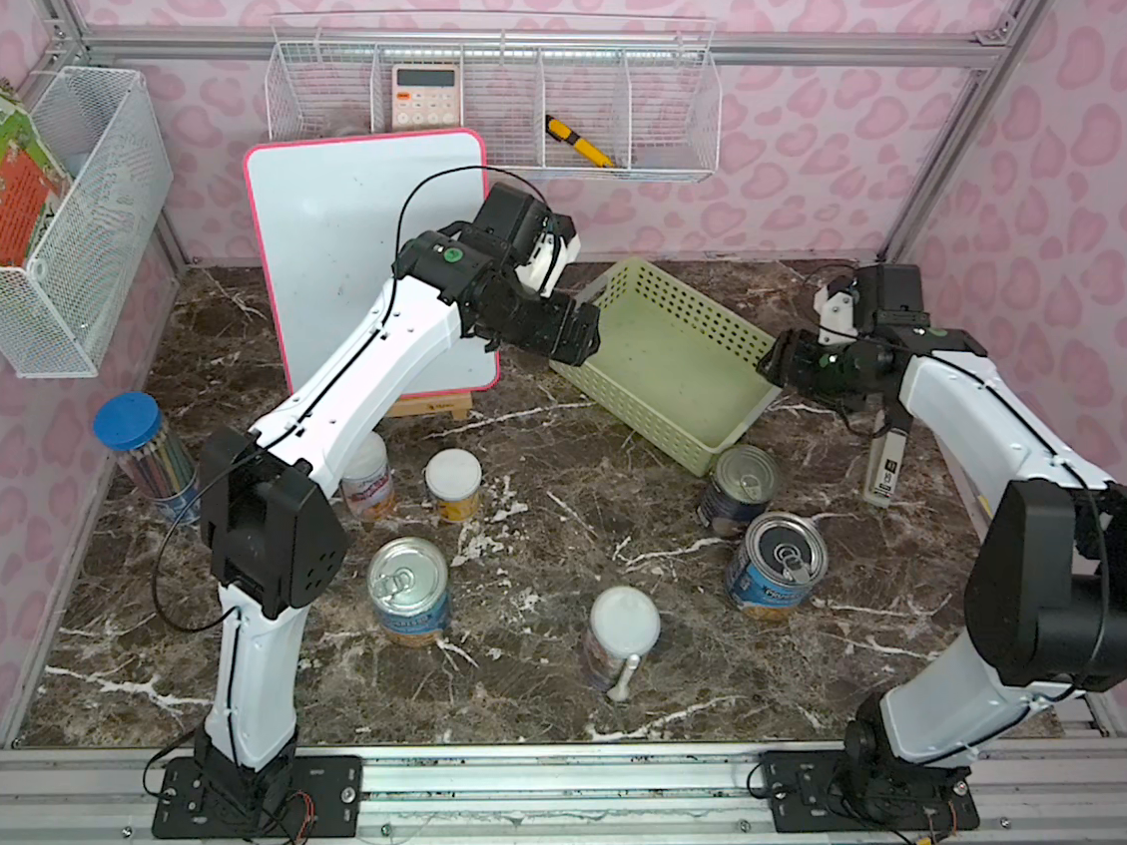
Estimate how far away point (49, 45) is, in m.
0.923
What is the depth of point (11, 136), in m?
0.764
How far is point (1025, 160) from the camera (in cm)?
97.1
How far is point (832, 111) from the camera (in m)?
1.067
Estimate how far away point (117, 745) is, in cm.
78.7
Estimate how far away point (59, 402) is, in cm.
95.7
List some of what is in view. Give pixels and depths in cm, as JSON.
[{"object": "blue lid pencil jar", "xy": [137, 437], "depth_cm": 79.0}, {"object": "yellow can white lid spoon", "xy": [623, 621], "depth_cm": 73.3}, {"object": "grey black stapler", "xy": [885, 462], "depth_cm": 95.1}, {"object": "small yellow white-lid can", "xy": [454, 477], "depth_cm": 90.7}, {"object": "white pink calculator", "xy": [422, 96], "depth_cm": 96.4}, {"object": "yellow black utility knife", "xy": [562, 131], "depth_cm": 100.1}]
